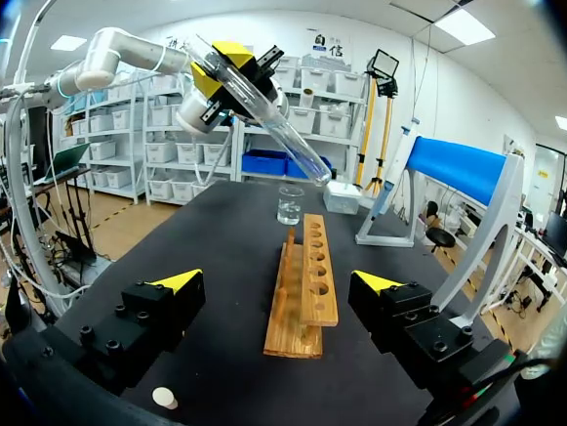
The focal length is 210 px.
| the spot at (414,194) distance from viewpoint | 1.3 feet |
| camera-to-spot at (131,150) distance | 6.2 feet |
| distance from camera to the spot at (402,62) | 5.8 feet |
| the spot at (114,189) depth value | 7.1 feet |
| the spot at (258,49) distance from lens | 6.1 feet |
| the spot at (368,284) observed depth | 0.3 feet |
| depth reading for the spot at (242,315) | 0.8 feet |
| the spot at (258,49) / the spot at (114,189) distance | 8.8 feet |
